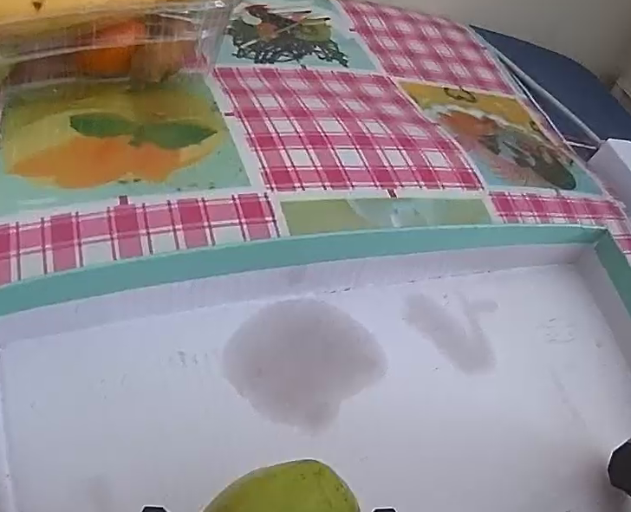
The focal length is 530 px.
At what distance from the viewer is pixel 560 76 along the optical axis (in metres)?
0.486

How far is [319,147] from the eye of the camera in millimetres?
267

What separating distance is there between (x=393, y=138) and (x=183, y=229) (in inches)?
5.33

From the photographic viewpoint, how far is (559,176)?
1.063ft

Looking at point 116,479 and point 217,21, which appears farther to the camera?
point 217,21

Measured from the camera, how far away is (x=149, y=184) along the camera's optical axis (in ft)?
0.732

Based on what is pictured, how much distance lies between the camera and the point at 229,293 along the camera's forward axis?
19.4 cm

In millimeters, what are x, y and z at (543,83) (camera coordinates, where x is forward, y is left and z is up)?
(449, -211, 170)

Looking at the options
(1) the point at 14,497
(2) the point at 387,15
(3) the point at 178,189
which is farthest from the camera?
(2) the point at 387,15

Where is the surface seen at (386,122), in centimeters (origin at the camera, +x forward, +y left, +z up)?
(30.3, -4.1, 7.9)

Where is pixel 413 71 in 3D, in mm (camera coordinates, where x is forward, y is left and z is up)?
(377, -73, 140)

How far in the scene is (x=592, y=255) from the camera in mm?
266

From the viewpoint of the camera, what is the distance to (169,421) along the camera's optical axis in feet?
0.534

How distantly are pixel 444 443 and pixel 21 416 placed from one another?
0.152 meters

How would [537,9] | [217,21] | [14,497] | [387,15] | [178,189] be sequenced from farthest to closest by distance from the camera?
[537,9]
[387,15]
[217,21]
[178,189]
[14,497]

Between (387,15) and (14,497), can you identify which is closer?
(14,497)

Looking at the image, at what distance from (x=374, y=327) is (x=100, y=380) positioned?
0.107m

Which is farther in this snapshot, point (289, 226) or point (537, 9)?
point (537, 9)

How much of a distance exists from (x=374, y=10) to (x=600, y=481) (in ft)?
1.256

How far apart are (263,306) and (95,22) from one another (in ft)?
0.525

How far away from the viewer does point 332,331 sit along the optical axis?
0.203 meters

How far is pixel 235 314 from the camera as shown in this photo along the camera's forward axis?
195 millimetres
